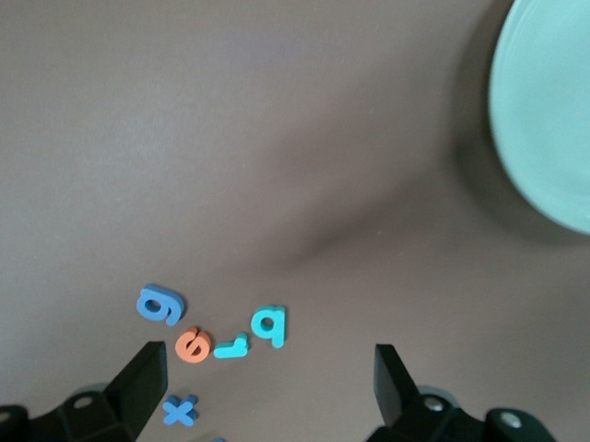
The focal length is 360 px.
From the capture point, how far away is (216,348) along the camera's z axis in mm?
271

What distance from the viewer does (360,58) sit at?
225mm

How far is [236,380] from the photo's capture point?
0.286 meters

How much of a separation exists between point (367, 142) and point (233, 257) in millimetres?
124

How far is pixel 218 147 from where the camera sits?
0.782 ft

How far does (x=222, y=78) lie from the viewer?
0.227 m

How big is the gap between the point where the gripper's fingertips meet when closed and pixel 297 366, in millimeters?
133

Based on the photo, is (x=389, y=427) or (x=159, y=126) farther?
(x=159, y=126)

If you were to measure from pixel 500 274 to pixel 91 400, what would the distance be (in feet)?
0.875

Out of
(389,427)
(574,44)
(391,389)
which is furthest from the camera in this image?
(574,44)

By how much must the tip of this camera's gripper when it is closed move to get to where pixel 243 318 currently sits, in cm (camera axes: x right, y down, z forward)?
(-3.0, 1.3, 10.8)

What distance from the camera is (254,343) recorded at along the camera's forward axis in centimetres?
27.8

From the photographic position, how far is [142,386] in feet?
0.414

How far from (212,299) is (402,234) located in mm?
148

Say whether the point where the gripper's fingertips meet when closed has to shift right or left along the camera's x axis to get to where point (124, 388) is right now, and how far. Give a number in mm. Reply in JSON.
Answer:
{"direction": "left", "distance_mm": 45}

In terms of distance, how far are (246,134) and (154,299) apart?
0.444 feet

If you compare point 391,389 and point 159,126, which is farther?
point 159,126

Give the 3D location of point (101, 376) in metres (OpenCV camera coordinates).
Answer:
(-0.157, 0.124, 0.283)

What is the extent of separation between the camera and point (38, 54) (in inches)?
8.74

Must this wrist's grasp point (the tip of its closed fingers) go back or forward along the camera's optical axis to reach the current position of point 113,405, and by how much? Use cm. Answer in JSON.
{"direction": "back", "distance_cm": 5.2}

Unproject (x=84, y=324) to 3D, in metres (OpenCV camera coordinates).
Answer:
(-0.163, 0.078, 0.271)

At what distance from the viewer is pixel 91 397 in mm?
109

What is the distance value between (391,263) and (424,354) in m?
0.084

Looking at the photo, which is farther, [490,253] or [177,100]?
[490,253]

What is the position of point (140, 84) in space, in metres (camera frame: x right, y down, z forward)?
(-0.100, -0.089, 0.227)

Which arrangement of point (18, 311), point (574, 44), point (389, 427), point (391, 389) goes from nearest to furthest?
point (389, 427)
point (391, 389)
point (574, 44)
point (18, 311)

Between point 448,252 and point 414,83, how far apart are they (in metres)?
0.122
